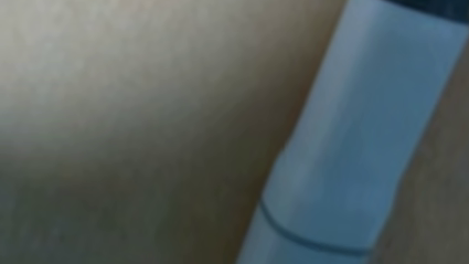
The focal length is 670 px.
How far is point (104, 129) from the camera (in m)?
0.10
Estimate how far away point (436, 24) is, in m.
0.08
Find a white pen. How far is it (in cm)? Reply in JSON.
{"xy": [402, 33], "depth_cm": 8.3}
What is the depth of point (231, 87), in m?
0.10
